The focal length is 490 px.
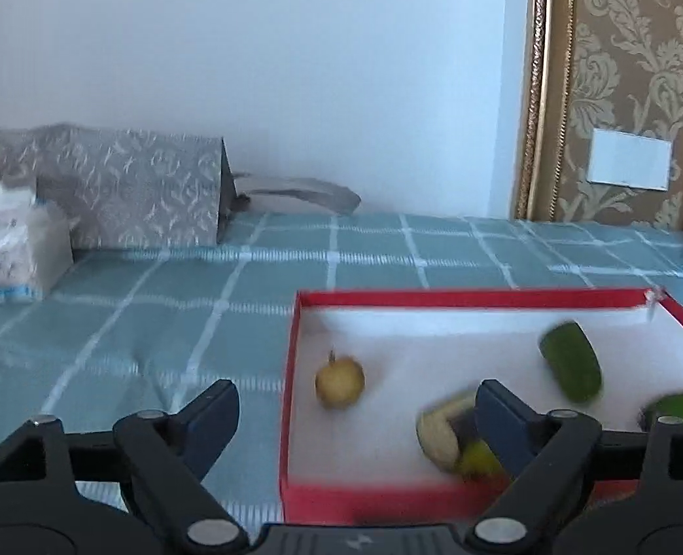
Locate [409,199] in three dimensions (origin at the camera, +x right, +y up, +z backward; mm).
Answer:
(115, 131, -815)

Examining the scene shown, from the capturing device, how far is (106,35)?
0.69 m

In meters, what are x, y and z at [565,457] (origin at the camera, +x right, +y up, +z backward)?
(0.040, -0.033, -0.078)

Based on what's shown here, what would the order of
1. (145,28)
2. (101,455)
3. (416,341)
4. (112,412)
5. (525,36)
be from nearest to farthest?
(101,455) < (112,412) < (416,341) < (525,36) < (145,28)

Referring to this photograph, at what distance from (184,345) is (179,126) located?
0.53m

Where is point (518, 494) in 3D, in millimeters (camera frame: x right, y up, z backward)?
(28, -35, -69)

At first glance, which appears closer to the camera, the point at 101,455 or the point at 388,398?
the point at 101,455

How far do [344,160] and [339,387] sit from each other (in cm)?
57.1

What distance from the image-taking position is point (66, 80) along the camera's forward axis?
0.71 meters

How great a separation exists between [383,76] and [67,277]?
555 mm

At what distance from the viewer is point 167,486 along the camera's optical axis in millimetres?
71

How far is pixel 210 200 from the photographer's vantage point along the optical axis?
1.659 ft

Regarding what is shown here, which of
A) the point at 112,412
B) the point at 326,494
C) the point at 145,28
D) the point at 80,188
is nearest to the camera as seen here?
the point at 326,494

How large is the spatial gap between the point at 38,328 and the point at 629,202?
0.86 metres

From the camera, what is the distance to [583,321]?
1.224 feet

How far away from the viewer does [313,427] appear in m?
0.27

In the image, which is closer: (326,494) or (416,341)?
(326,494)

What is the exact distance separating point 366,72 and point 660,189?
0.55 m

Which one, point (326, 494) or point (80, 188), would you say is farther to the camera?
point (80, 188)

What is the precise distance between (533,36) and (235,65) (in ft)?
1.53

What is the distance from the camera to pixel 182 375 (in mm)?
310

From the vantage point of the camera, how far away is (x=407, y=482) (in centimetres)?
23.2

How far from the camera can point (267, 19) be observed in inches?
27.35
